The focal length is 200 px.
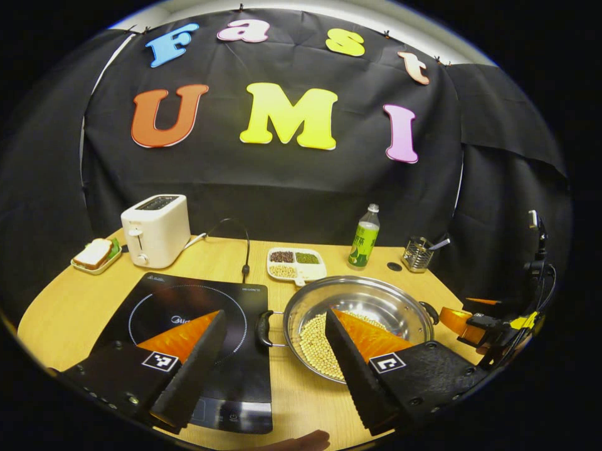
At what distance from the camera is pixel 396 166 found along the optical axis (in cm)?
69.8

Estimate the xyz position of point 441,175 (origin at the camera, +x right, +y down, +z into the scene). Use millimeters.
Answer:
(623, -250, 694)

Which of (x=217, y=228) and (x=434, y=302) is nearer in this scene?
(x=434, y=302)

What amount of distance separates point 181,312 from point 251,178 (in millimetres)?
542

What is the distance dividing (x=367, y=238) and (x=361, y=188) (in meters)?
0.315

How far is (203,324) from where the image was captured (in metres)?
0.109

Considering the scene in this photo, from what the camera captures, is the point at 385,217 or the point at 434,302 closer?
the point at 434,302

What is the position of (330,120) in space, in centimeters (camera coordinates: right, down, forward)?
(11.5, -43.3, 63.5)

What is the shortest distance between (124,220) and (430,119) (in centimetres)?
115.8

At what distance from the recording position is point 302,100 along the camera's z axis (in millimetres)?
584

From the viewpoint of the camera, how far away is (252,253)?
0.552 meters

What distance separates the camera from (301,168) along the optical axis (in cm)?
68.5

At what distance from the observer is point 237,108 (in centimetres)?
55.3

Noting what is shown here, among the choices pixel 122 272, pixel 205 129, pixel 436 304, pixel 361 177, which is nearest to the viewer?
pixel 122 272

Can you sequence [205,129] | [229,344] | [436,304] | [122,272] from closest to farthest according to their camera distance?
[229,344], [122,272], [436,304], [205,129]

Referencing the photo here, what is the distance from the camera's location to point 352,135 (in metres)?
0.659

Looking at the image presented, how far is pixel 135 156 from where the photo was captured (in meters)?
0.501

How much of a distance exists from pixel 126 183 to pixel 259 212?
548 millimetres

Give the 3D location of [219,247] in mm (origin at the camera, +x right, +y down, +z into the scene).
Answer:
(-240, 75, 557)

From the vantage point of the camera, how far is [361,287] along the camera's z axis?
361 mm

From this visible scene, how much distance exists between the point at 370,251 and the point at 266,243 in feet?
1.042

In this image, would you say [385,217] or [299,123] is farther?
[385,217]

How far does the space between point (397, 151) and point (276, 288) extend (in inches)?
27.76
